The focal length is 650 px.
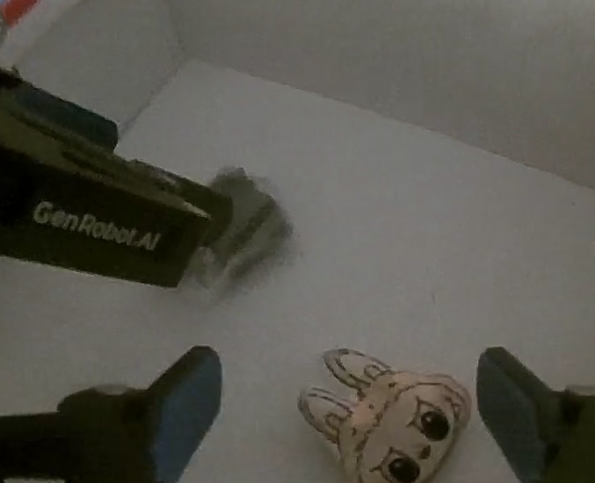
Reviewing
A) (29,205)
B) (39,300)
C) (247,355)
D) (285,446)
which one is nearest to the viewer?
(29,205)

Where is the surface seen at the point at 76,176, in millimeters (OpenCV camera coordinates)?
(-40, -11, 113)

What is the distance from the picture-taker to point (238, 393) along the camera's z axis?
0.819 feet

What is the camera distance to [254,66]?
333mm

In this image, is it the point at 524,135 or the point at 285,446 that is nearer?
the point at 285,446

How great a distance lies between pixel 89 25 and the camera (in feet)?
0.910

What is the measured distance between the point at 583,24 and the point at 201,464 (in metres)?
0.215

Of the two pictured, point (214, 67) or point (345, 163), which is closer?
point (345, 163)

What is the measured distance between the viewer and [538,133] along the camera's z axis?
10.36 inches

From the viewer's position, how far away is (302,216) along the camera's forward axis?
28.8cm

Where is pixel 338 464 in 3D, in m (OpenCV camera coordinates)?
(0.014, 0.081, 0.229)

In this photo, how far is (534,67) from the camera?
0.236 m

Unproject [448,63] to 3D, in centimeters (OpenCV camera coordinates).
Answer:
(6.3, -7.4, 26.2)

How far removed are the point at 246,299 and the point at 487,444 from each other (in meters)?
0.113

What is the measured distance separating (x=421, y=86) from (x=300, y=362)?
5.15 inches

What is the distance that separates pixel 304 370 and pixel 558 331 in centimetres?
10.1

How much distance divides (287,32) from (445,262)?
13.1cm

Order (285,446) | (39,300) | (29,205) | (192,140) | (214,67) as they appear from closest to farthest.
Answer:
(29,205) < (285,446) < (39,300) < (192,140) < (214,67)

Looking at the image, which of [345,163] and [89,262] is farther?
[345,163]

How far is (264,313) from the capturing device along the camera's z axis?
267 mm

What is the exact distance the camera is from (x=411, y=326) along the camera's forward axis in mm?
253

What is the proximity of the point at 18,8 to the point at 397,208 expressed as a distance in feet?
0.602

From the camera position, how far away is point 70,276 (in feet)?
0.955
